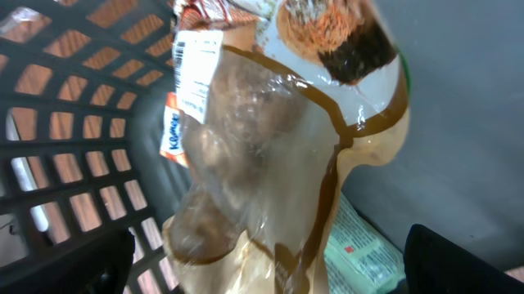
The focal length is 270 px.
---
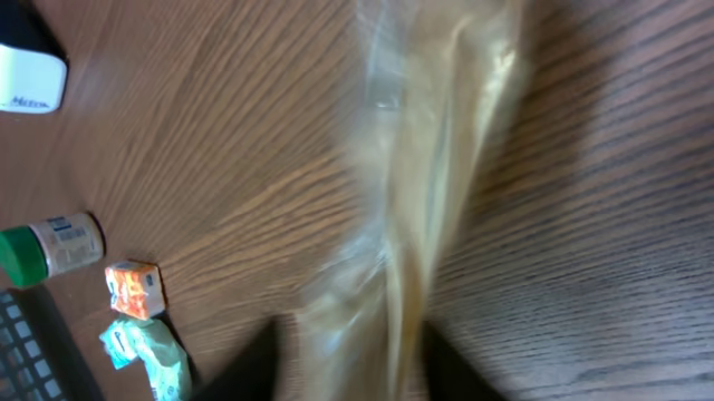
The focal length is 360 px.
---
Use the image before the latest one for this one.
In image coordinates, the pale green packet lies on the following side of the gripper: right.
